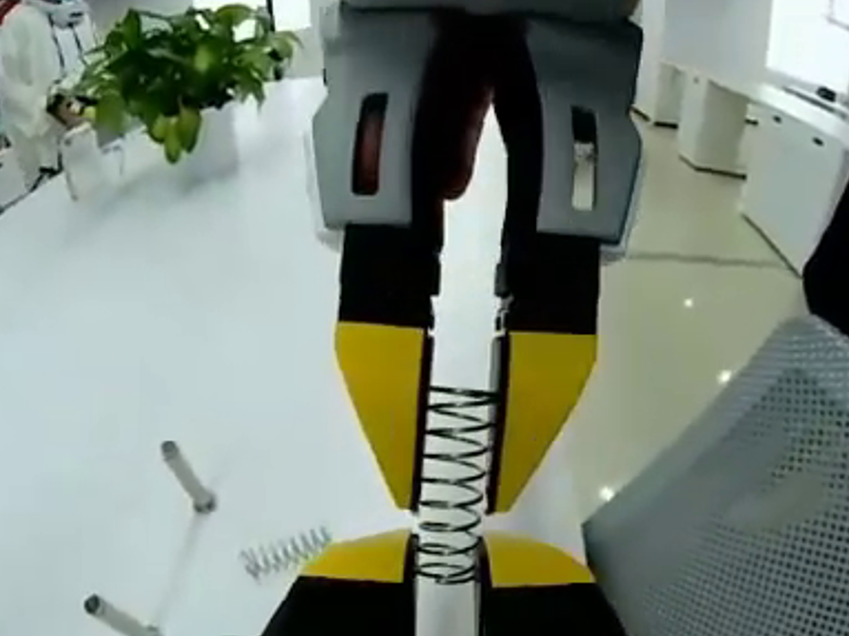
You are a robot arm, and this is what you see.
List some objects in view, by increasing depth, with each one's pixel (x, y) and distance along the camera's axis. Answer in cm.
1. silver metal spring: [293, 552]; 22.9 cm
2. metal cylindrical rod: [202, 499]; 24.0 cm
3. green potted plant: [160, 72]; 54.0 cm
4. white cabinet: [712, 127]; 285.2 cm
5. white cabinet: [661, 98]; 386.0 cm

